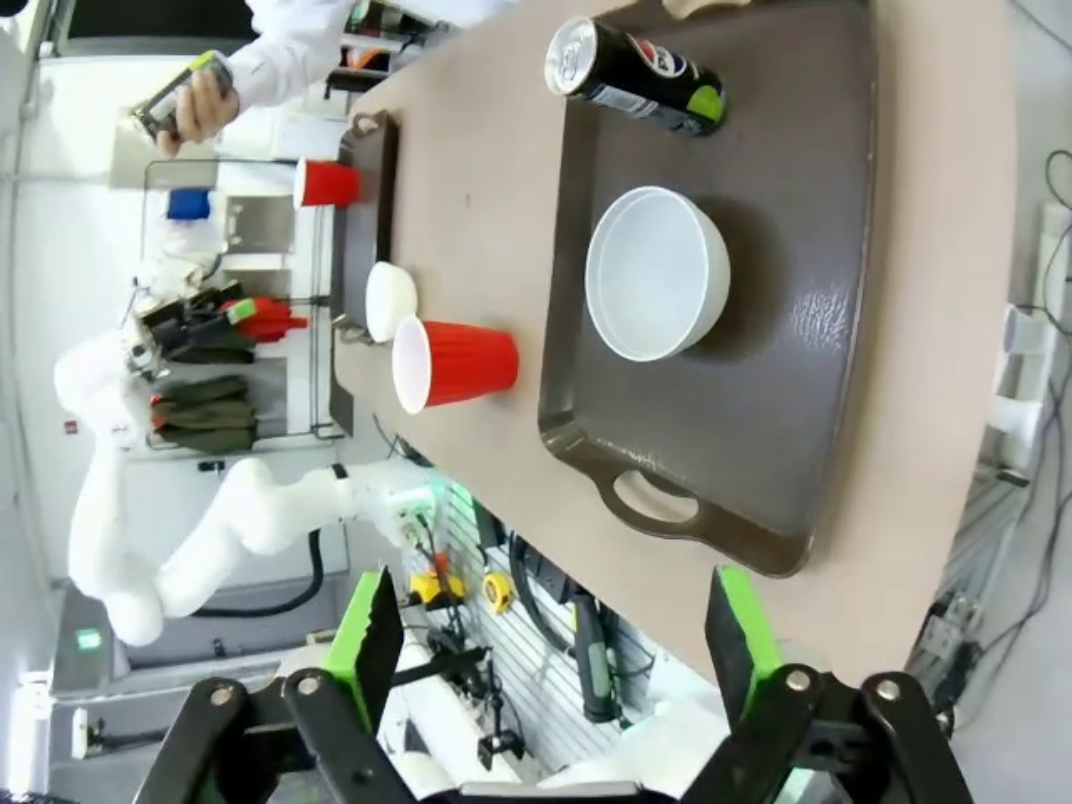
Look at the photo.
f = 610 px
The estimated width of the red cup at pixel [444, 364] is 76 mm.
